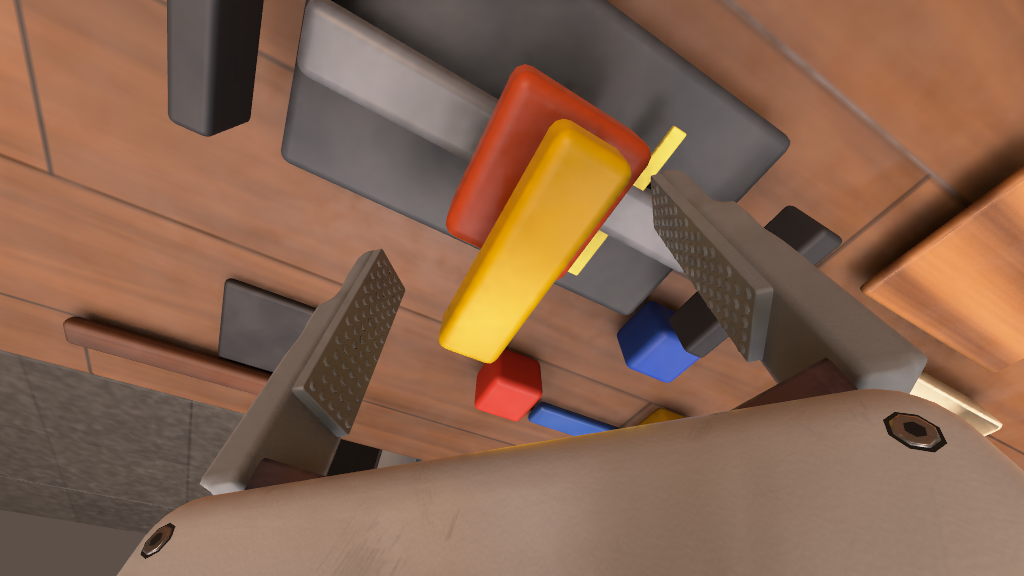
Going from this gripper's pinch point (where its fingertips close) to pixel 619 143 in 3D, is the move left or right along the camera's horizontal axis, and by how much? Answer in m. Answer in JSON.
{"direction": "right", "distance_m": 0.038}

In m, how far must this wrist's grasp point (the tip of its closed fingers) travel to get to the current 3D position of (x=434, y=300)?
0.157

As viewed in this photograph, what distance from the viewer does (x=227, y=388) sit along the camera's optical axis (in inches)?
13.70

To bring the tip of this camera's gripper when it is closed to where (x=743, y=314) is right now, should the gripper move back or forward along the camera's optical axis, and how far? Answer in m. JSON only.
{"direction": "back", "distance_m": 0.063}

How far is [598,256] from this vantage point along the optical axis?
0.232 metres

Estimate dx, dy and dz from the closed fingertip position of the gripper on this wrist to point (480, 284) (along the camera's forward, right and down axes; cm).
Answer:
(-1.0, -1.3, 1.8)

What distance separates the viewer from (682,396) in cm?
35.8

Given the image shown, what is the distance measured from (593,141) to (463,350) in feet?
0.309

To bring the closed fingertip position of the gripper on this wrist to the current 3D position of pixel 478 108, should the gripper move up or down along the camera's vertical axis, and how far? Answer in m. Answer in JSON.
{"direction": "up", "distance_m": 0.059}

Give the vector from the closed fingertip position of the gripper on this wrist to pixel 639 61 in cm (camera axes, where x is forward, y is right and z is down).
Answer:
(2.5, 5.8, -8.5)

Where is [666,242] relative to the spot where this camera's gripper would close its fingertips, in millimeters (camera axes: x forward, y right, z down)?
(-18, 52, 4)

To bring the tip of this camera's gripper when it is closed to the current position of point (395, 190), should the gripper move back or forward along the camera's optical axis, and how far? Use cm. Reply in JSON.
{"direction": "forward", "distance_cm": 6.1}

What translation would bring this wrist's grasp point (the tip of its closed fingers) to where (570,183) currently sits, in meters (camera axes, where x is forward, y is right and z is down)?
(-0.033, 0.016, -0.012)

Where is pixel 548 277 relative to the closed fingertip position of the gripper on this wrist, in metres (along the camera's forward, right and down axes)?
(-0.013, 0.012, 0.016)

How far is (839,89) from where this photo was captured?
0.201m

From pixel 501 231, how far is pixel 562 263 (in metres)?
0.024

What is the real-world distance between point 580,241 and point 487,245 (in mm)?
34

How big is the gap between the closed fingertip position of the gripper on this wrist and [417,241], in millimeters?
130

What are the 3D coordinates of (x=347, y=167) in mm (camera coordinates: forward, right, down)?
(198, -89, -65)

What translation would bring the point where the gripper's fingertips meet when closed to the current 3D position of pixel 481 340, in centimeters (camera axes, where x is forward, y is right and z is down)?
(0.6, -1.4, 4.1)
